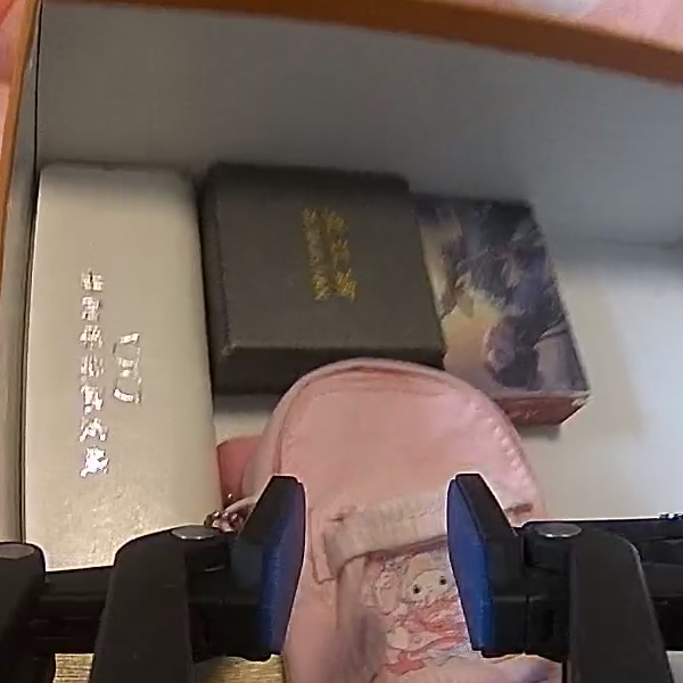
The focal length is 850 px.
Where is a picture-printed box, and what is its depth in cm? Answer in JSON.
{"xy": [504, 309], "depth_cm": 30.8}
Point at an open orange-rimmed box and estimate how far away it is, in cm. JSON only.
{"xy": [408, 18], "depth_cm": 24.8}
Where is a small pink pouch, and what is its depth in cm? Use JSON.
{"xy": [402, 445], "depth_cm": 22.9}
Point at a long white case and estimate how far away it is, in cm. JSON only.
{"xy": [112, 354], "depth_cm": 23.9}
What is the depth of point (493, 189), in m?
0.329
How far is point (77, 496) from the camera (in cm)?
21.3
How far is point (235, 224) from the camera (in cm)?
27.6
